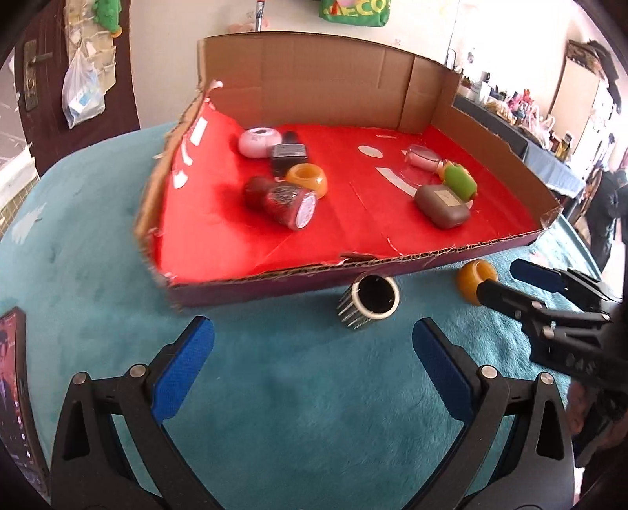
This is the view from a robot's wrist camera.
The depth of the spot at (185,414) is 89 mm.
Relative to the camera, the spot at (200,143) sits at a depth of 191 mm.
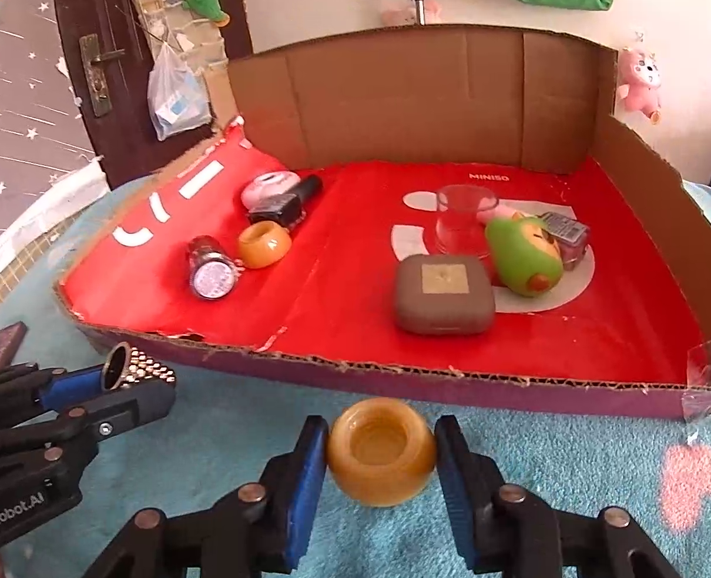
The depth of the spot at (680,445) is 100 mm.
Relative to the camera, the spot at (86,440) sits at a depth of 92 mm.
